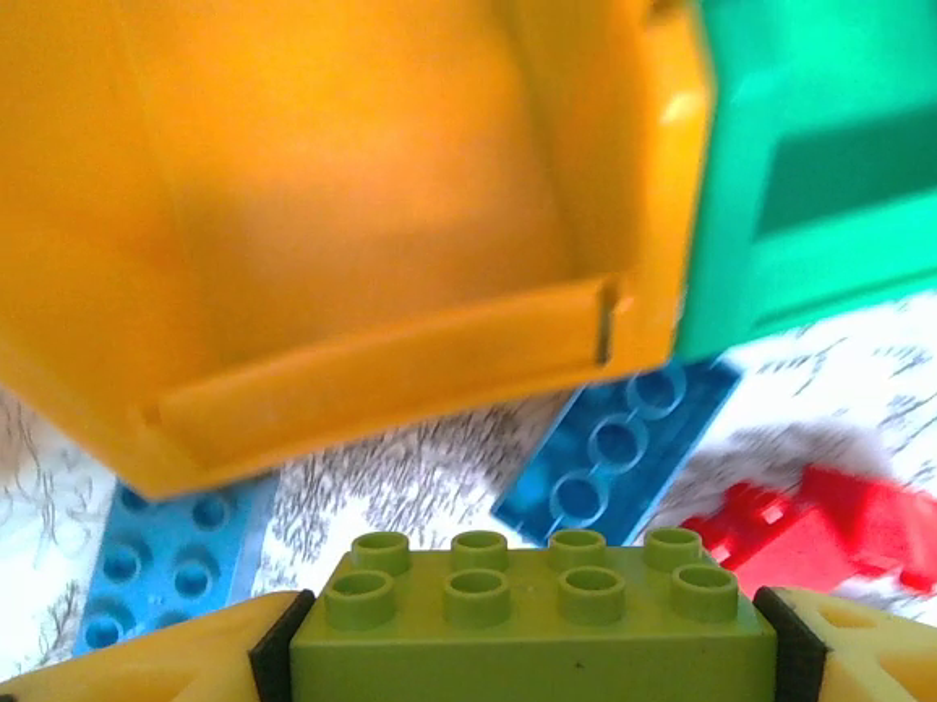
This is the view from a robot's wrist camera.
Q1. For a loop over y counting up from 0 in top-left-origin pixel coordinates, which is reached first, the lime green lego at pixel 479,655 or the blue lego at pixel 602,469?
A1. the blue lego

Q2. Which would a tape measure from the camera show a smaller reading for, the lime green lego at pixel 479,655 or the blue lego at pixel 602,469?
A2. the lime green lego

